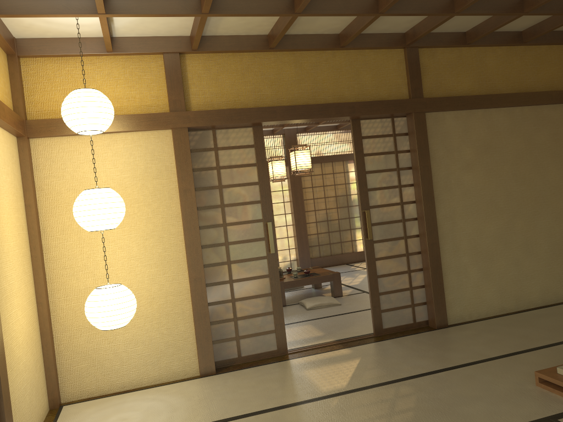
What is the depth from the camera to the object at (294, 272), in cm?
778.0
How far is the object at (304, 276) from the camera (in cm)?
724.4
